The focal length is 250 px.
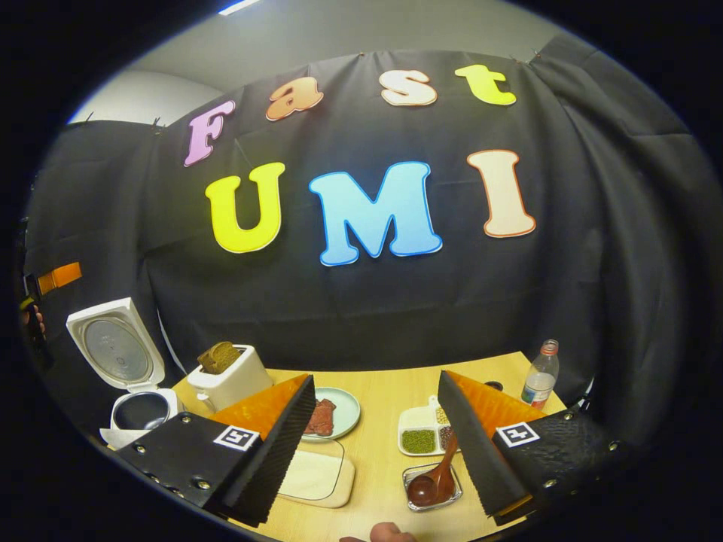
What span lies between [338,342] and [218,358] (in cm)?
36.2

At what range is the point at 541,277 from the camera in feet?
1.900

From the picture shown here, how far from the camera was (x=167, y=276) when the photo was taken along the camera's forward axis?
0.727 metres

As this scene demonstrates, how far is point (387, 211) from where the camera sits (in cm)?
63.5

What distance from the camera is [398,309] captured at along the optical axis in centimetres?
65.7

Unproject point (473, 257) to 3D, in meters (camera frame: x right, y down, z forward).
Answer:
(0.307, -0.045, 0.611)

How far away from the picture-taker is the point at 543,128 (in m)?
0.521

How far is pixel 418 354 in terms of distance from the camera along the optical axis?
0.662 m

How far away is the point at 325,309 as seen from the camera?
0.691 metres

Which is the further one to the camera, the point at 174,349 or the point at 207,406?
the point at 174,349

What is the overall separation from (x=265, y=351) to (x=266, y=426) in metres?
0.760

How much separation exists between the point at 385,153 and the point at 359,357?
701 millimetres

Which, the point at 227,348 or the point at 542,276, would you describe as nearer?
the point at 227,348

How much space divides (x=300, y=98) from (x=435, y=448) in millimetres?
1197

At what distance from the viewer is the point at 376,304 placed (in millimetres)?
666

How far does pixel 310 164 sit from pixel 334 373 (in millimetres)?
714

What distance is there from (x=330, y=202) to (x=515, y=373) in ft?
2.421

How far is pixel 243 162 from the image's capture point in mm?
676

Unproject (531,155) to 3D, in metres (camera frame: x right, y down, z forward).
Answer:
(0.543, -0.434, 0.549)

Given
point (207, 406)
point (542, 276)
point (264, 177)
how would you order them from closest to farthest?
point (207, 406)
point (542, 276)
point (264, 177)

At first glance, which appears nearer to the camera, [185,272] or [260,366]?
[260,366]

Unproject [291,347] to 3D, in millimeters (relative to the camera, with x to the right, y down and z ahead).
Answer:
(-231, 280, 724)

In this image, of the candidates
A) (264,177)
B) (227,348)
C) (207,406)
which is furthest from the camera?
(264,177)
